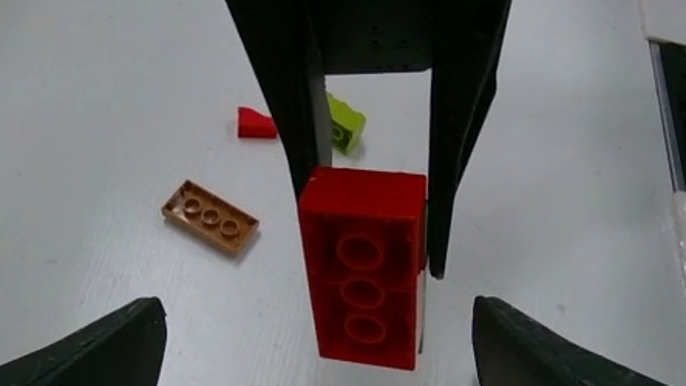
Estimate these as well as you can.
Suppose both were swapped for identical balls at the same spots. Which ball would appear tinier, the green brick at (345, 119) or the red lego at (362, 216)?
the green brick
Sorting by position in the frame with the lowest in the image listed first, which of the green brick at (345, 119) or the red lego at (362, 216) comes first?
the red lego
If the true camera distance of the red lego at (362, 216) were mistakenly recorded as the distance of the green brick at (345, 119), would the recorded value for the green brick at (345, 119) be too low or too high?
too low
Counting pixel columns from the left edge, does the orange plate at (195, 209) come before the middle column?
yes
